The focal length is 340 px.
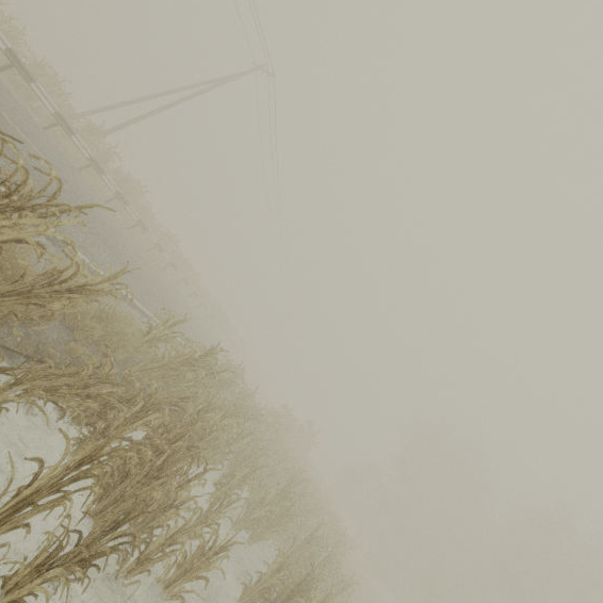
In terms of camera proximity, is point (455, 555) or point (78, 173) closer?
point (78, 173)

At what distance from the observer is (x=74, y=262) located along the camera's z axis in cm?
408

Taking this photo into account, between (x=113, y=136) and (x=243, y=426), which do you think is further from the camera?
(x=113, y=136)

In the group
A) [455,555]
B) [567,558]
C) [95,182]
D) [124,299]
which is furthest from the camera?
[455,555]

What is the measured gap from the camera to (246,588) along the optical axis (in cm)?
714

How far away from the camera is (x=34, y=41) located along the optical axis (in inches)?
1338

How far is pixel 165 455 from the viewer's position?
4.88m

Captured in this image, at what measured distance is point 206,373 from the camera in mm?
8603

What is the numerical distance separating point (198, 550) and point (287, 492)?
4797 millimetres

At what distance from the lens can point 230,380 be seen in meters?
11.2

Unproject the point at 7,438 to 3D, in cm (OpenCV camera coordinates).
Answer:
(-391, 182, 469)

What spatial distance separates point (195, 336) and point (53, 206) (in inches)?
602

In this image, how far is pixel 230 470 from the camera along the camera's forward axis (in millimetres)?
10050

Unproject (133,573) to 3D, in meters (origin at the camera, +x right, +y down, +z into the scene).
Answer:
(-2.15, 3.49, 4.50)

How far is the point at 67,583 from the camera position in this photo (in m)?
3.52

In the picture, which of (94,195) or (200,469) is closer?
(200,469)

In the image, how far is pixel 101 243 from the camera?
1066cm

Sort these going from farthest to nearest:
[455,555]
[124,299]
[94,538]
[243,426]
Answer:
[455,555]
[124,299]
[243,426]
[94,538]
